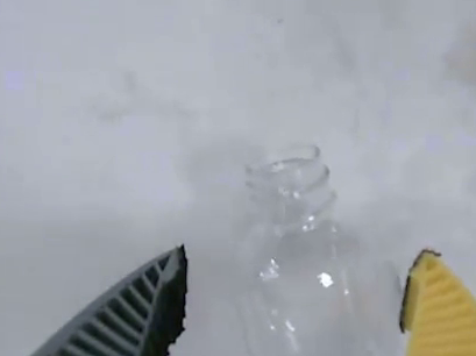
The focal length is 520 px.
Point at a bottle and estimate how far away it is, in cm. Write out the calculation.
Location: (307, 328)
Endpoints: (245, 331), (361, 294)
Size in pixels = sqrt((361 - 245)**2 + (331 - 294)**2) = 122 px
Physical size ~ 3.9 cm
Distance = focal length * physical size / size in pixels = 520 * 3.9 / 122 = 16.6 cm
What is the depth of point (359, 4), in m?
0.134
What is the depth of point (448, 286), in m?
0.110
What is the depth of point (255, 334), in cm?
17.1
